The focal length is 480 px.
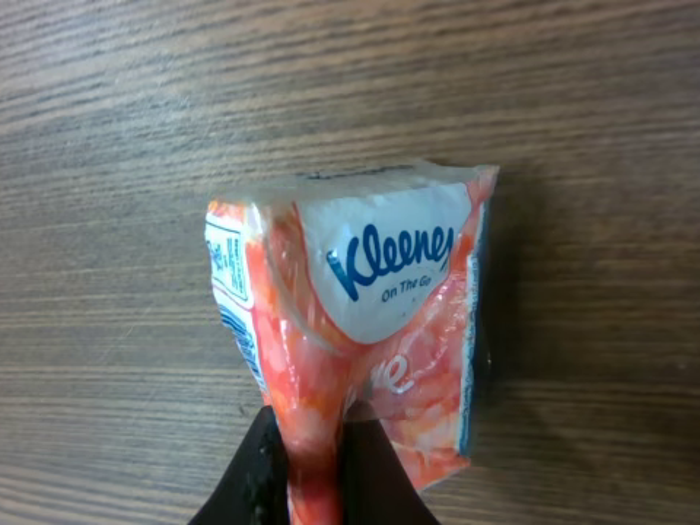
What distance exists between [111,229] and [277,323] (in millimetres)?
95

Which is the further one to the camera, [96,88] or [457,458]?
[96,88]

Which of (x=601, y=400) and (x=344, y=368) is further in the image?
(x=601, y=400)

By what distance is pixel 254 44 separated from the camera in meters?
0.118

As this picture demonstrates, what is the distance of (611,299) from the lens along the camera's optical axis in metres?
0.112

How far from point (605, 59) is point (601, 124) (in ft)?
0.044

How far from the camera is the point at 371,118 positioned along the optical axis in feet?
0.379

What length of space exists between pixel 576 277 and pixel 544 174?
2.5cm

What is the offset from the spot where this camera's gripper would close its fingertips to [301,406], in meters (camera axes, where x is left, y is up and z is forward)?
(0.001, 0.012, -0.022)

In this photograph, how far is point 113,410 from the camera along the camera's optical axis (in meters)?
0.156

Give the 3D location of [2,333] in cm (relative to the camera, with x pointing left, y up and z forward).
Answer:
(12.5, -2.5, 16.1)

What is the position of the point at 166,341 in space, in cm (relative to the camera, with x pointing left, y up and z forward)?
(5.7, -2.5, 14.4)

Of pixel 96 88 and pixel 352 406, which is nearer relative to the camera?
pixel 352 406

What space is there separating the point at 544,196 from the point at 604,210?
0.042 ft

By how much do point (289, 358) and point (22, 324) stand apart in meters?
0.136

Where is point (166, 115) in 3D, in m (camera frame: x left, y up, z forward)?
(0.051, 0.041, 0.128)

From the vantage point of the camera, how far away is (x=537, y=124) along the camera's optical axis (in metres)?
0.108

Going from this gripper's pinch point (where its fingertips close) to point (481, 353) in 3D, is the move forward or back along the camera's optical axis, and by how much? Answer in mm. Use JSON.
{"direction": "forward", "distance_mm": 26}

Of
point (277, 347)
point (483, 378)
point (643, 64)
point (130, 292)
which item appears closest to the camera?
point (277, 347)

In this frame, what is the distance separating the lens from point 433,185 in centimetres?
8.5

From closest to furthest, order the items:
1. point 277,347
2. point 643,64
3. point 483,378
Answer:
point 277,347 < point 643,64 < point 483,378

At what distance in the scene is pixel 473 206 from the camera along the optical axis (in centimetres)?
9.0

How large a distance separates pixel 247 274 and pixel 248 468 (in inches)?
1.08

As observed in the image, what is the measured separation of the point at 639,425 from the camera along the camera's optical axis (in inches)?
4.60

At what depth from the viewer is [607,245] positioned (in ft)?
0.360

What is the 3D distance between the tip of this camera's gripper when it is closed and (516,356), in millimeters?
55

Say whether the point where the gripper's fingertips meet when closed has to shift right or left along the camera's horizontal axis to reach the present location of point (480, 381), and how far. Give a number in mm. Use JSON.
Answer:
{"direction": "right", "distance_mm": 40}
